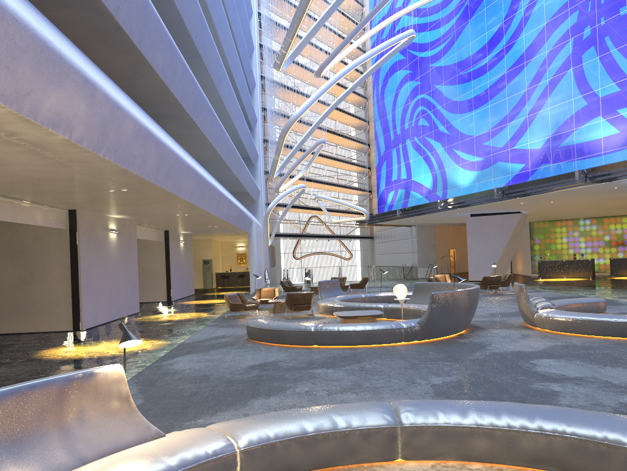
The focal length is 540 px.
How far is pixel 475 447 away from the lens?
4.37 metres

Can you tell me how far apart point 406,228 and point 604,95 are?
27825 millimetres

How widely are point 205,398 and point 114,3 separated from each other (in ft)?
21.8

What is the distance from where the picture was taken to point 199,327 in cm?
1508

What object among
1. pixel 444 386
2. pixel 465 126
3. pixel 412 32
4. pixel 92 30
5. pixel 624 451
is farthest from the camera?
pixel 465 126

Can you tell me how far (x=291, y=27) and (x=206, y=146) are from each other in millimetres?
7660

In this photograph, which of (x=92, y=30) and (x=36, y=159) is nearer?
(x=36, y=159)

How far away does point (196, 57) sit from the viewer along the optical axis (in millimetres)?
19585

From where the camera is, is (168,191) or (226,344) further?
(168,191)

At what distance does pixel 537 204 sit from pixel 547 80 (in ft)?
22.2

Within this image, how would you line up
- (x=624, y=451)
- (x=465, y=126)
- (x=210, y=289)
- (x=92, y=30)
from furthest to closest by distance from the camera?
(x=210, y=289) > (x=465, y=126) > (x=92, y=30) > (x=624, y=451)

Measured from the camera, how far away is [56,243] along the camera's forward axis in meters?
15.3

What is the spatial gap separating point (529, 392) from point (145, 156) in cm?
764

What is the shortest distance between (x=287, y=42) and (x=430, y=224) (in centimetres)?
2960

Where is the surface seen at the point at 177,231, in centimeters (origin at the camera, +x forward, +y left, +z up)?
(2772, 693, 115)

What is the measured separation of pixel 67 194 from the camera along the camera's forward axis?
12301 mm

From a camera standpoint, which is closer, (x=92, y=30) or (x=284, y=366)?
(x=284, y=366)

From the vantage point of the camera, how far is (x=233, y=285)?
38.6 meters

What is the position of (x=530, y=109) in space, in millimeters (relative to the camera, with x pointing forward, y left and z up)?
(25479, -10191, 6778)

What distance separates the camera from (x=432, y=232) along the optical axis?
46.2 m

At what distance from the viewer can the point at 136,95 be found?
15.9 m

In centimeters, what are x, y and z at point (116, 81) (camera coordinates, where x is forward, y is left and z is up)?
(1456, 530, 463)

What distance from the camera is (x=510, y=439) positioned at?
4.27m
